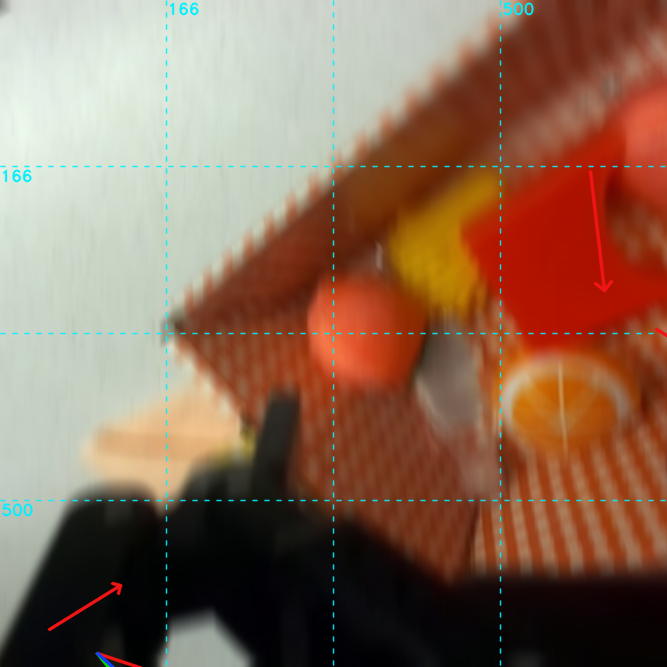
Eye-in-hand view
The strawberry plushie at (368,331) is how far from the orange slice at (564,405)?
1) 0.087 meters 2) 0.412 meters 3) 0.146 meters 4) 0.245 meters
1
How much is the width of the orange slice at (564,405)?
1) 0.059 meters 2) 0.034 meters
1
